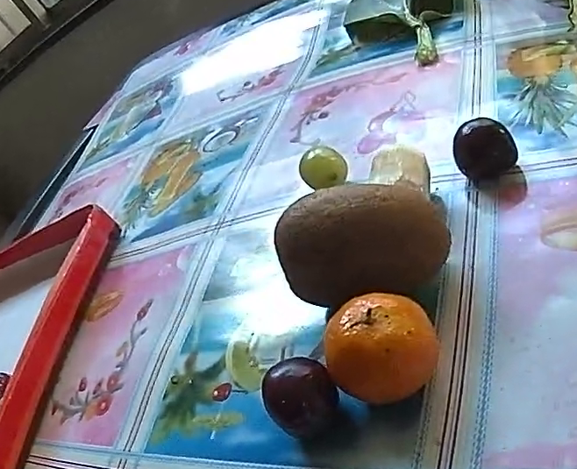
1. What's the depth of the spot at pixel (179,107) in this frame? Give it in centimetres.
Depth: 51.2 centimetres.
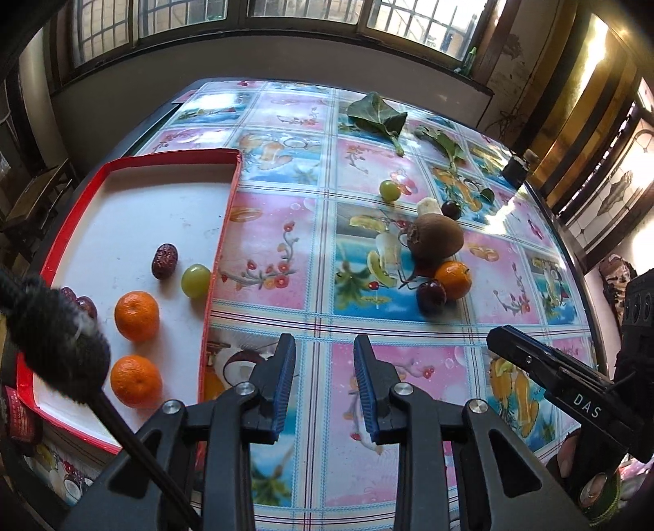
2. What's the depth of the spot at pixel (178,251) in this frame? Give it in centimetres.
Depth: 19.5 centimetres.
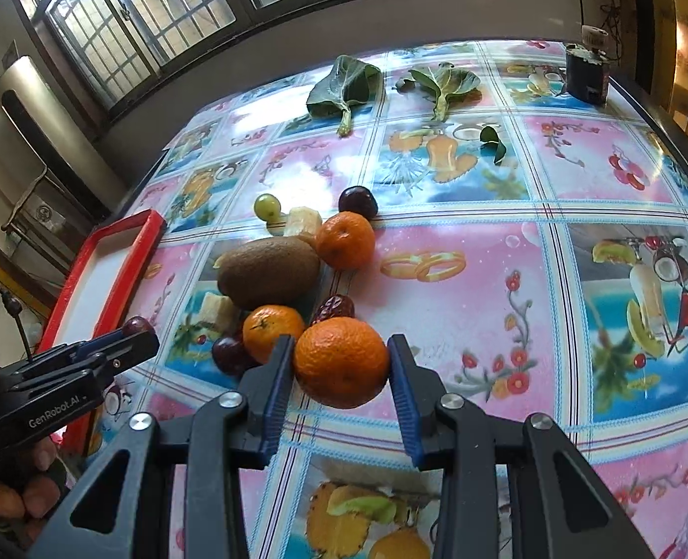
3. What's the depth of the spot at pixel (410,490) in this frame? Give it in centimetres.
Depth: 11.8 centimetres.
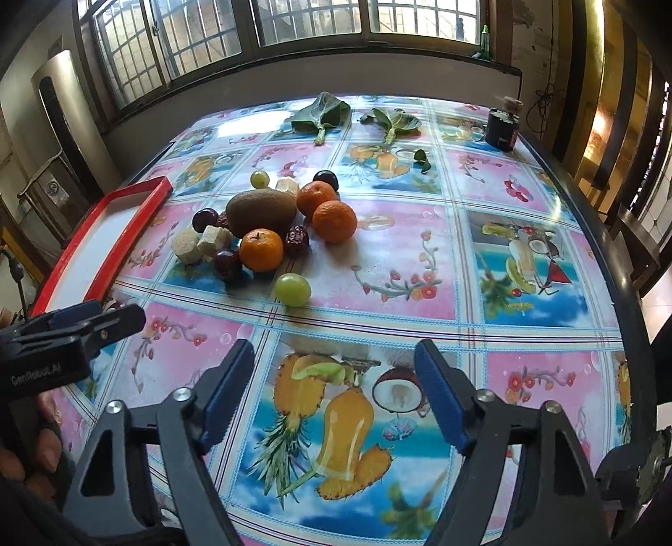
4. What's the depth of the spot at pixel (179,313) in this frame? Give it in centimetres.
Depth: 19.6 centimetres.
